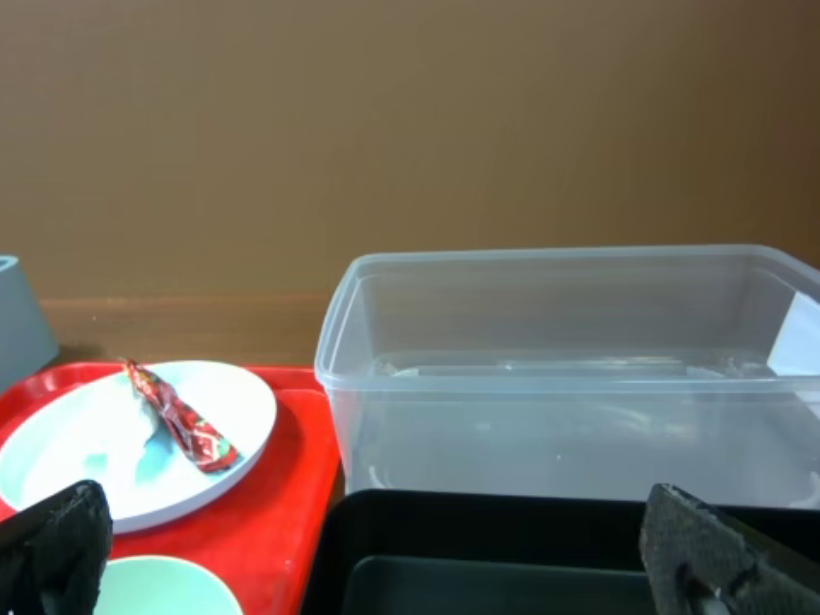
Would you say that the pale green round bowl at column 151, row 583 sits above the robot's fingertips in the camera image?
No.
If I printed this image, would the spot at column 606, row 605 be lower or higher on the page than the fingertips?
In the image, the spot at column 606, row 605 appears lower than the fingertips.
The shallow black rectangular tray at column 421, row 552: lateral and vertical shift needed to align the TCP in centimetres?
You'd go 2.4 cm right and 17.7 cm down.
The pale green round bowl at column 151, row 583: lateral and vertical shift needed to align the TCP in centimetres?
You'd go 10.4 cm left and 15.1 cm down.
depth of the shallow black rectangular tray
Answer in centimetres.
30.2 cm or so.
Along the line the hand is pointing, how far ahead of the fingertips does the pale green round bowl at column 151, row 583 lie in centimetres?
Estimated 10.6 cm.
